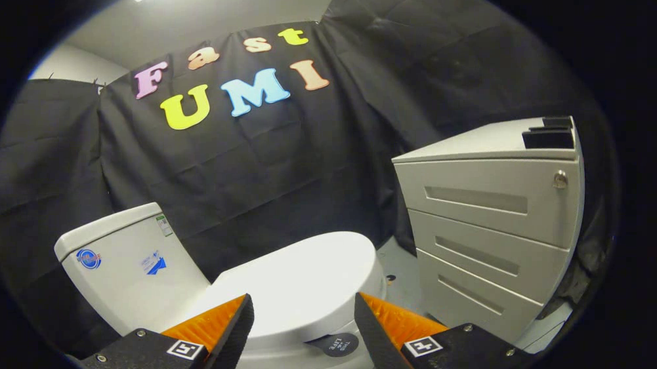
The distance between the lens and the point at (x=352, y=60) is 109 cm.
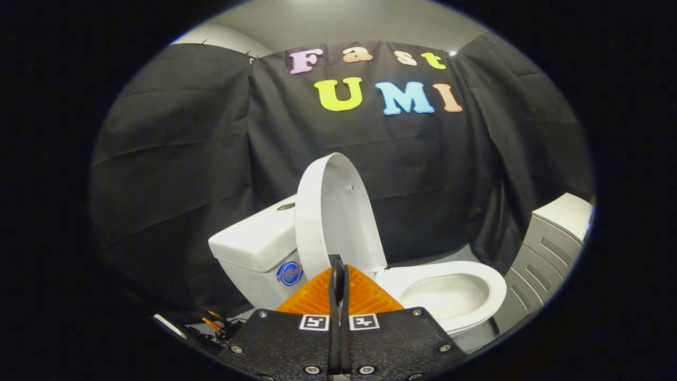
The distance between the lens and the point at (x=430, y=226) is 104 cm.
